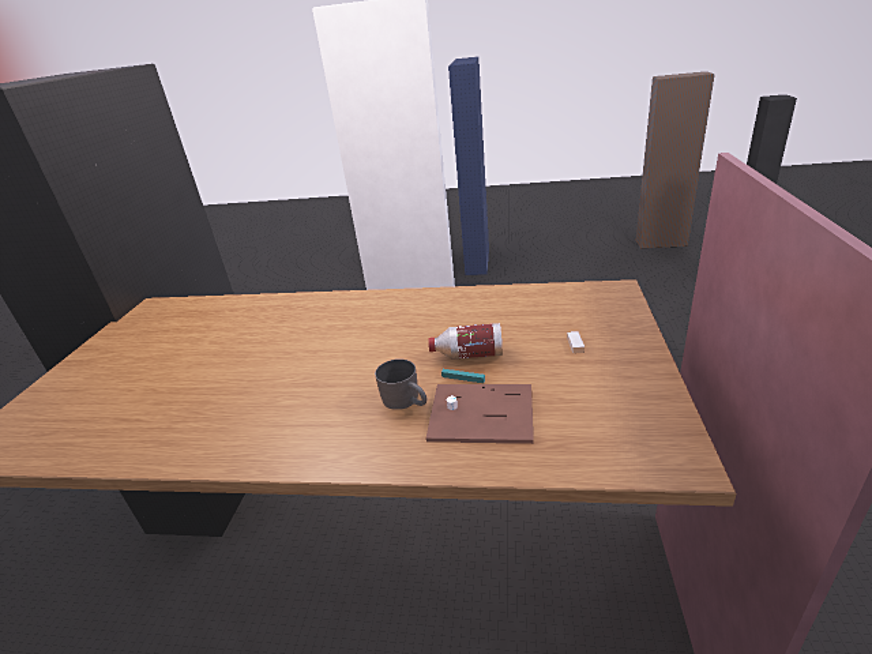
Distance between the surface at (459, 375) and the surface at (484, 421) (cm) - 14 centimeters
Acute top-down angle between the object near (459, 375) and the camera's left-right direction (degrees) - 21°
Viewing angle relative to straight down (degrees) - 59°
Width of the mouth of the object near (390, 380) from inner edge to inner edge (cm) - 7 centimeters
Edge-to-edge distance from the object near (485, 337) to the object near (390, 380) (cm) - 9 centimeters
